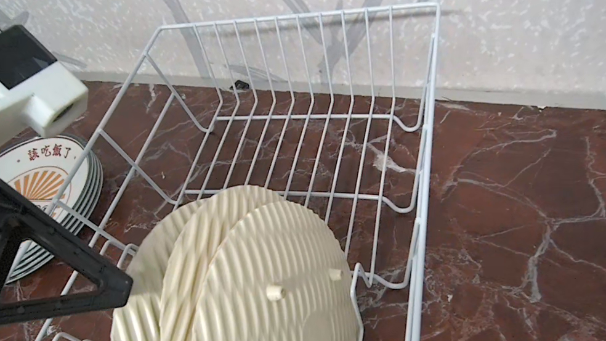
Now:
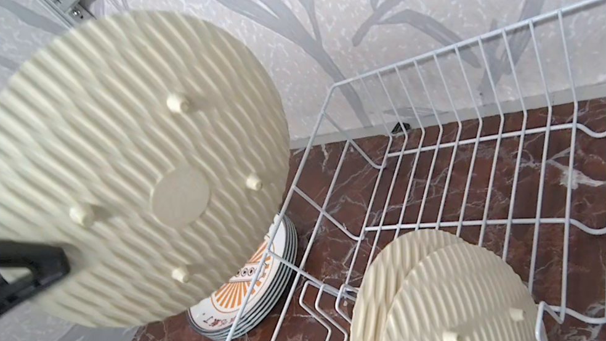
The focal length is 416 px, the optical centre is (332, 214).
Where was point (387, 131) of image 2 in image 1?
[224, 85]
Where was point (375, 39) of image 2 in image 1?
out of view
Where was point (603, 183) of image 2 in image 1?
[407, 170]
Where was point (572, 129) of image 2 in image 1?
[389, 120]
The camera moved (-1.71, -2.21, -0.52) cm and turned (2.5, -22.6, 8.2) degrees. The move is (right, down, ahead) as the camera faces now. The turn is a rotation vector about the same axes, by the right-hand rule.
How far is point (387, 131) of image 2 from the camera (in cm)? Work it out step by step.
Same point in image 1: (224, 85)
Lens distortion: small, but non-square pixels can throw off triangulation
Estimated depth ~ 65.9 cm
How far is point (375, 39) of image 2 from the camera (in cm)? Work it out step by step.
Same point in image 1: out of view, so can't triangulate
Estimated depth ~ 56.2 cm
